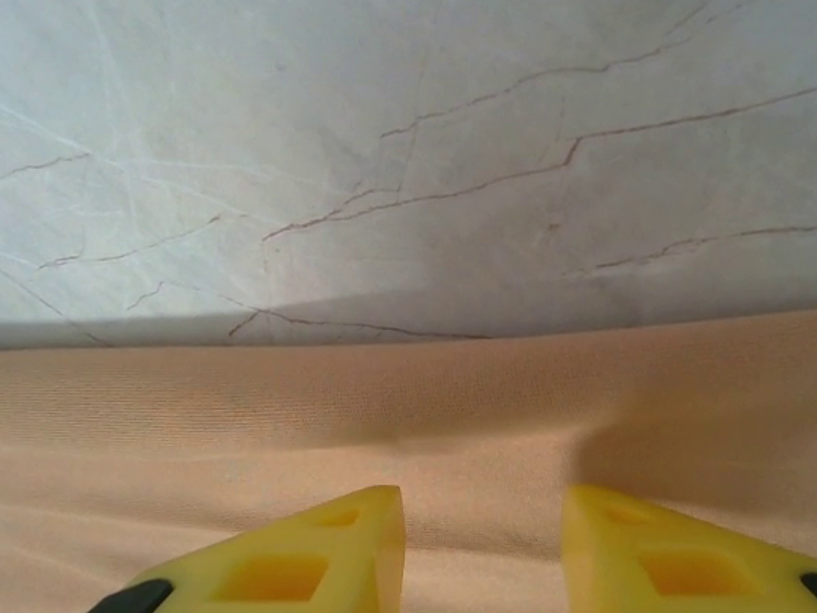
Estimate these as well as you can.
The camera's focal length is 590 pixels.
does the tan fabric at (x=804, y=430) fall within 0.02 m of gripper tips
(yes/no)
no
